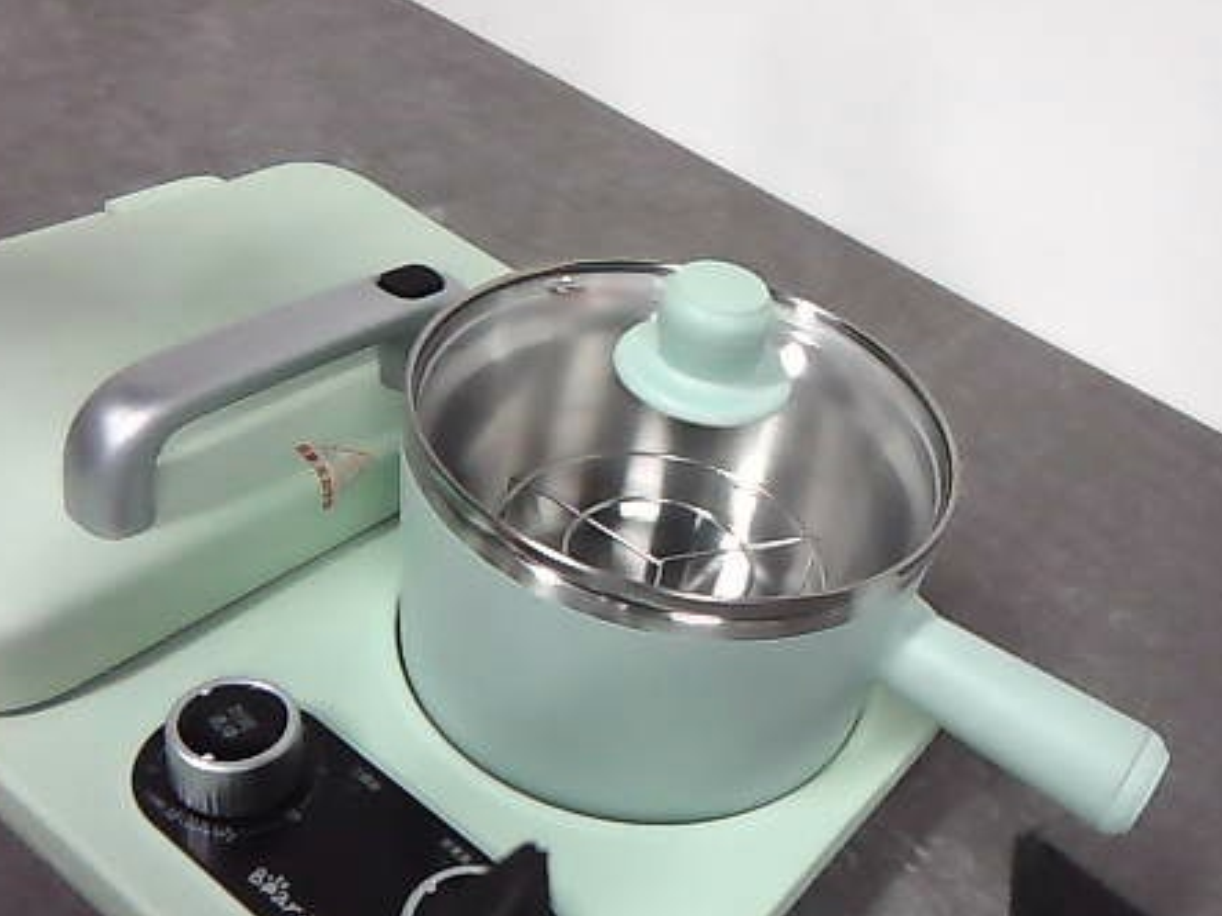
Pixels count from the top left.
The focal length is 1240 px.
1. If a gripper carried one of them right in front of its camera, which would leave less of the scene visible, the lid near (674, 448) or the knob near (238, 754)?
The lid
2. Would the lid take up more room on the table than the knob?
Yes
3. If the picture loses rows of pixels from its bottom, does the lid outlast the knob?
Yes
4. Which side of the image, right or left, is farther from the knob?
Right
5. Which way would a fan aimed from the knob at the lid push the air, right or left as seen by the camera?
Right
